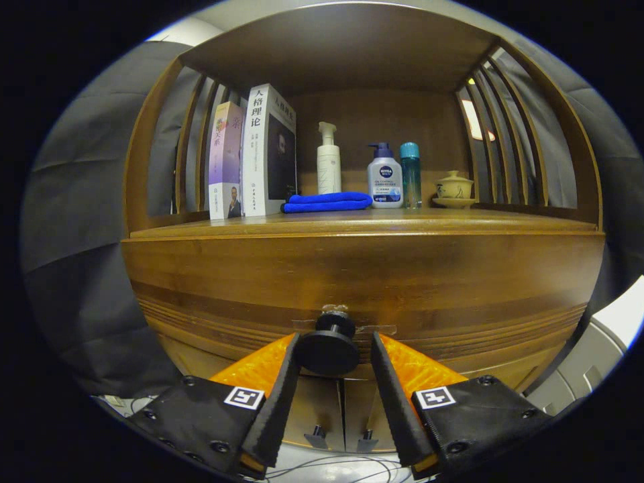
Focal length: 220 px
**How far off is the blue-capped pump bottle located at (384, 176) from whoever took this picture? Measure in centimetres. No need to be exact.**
35 cm.

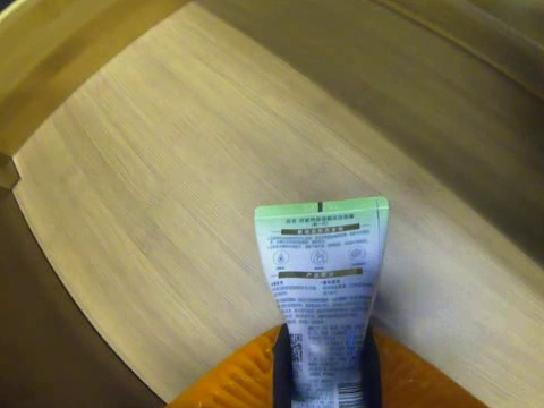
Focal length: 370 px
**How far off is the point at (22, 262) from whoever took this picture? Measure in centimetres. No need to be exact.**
18 cm.

